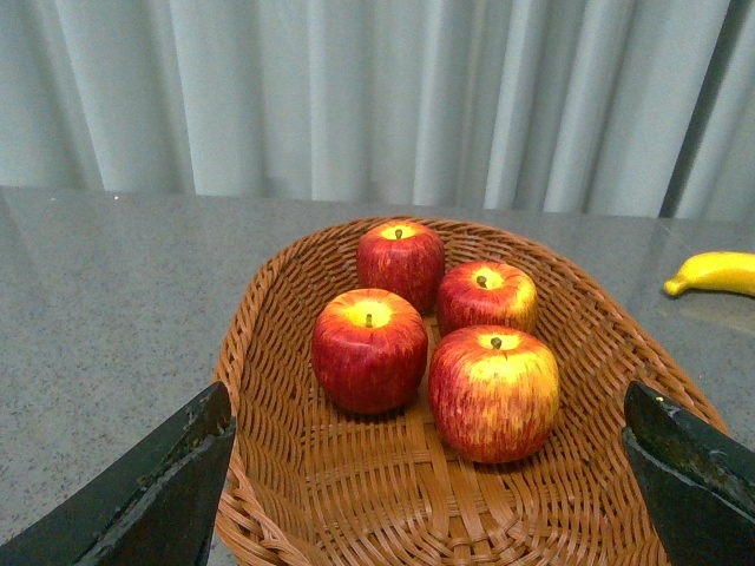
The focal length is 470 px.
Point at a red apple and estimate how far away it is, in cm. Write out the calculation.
Location: (480, 291)
Opposite edges: (438, 299), (536, 295)
Apparent size = √((536 - 438)² + (299 - 295)²) = 98 px
Real size ≈ 6.4 cm
Distance = focal length × real size / apparent size = 470 × 6.4 / 98 = 30.7 cm
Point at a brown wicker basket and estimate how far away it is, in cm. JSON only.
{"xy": [328, 488], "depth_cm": 24.0}
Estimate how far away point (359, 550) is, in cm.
21.1
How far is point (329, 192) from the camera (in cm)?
65.7
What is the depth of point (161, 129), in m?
0.664
